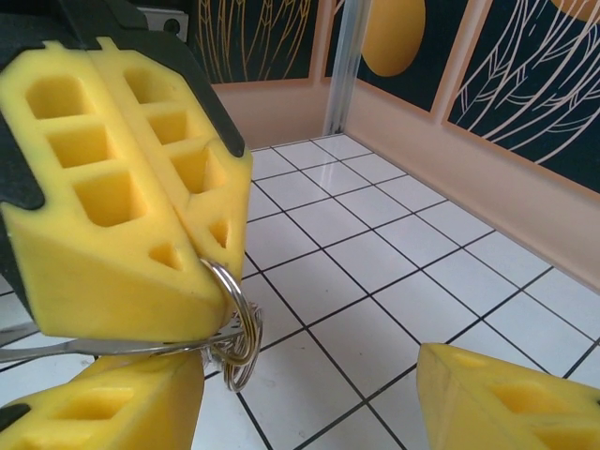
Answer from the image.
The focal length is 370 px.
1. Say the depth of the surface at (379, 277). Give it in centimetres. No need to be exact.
50 centimetres or so.
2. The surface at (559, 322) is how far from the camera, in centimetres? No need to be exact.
The surface at (559, 322) sits about 47 centimetres away.
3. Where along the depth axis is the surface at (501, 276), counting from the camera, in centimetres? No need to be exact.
Depth: 53 centimetres.
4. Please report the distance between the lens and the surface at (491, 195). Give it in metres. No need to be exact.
Roughly 0.66 metres.
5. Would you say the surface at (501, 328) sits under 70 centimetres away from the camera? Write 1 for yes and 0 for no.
1
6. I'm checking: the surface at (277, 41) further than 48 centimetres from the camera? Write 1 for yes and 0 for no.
1
